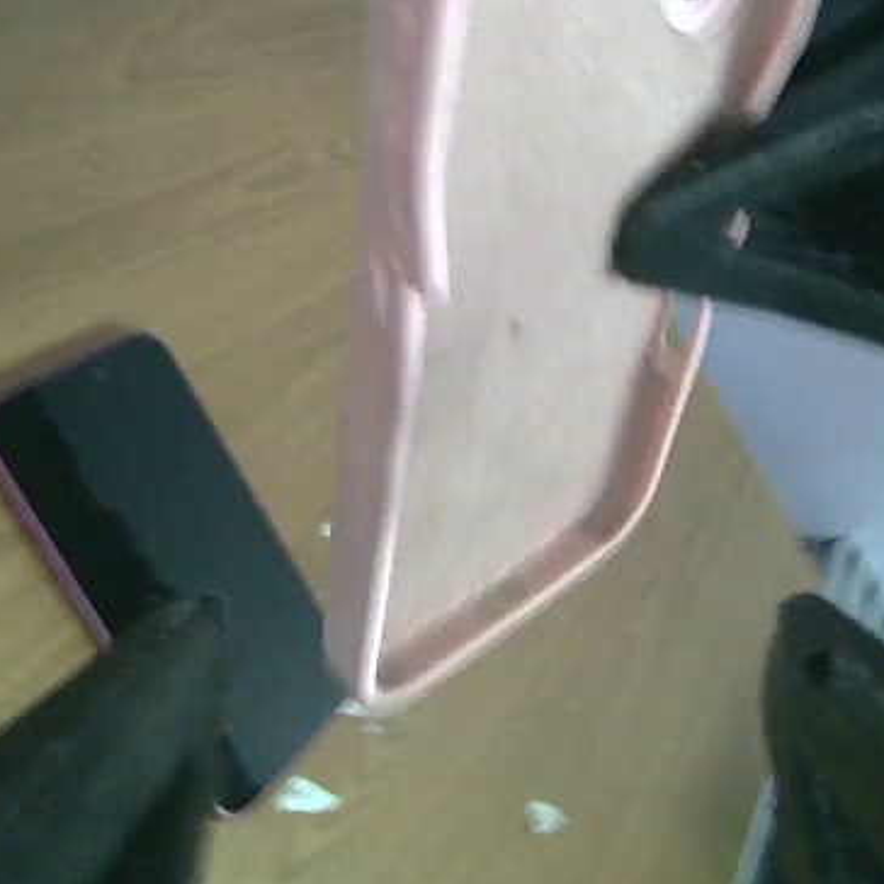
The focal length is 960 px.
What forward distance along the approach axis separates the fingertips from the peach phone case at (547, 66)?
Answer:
4.5 centimetres
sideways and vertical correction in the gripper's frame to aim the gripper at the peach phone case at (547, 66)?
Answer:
0.7 centimetres right, then 5.0 centimetres up
